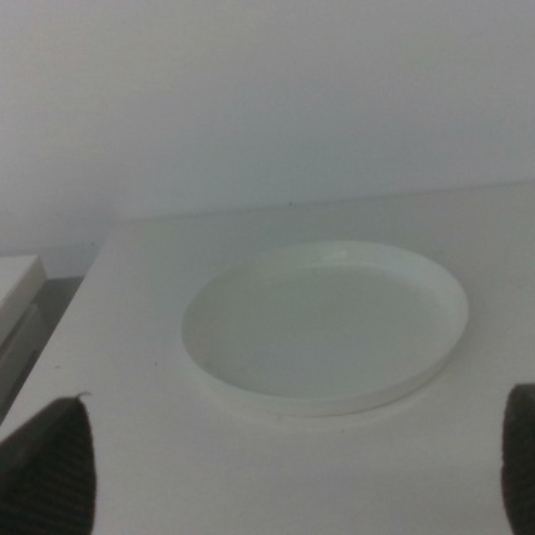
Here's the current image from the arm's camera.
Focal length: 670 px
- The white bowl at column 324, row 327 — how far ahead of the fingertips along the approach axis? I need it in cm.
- roughly 30.3 centimetres
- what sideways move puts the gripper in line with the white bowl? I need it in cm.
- right by 2.9 centimetres
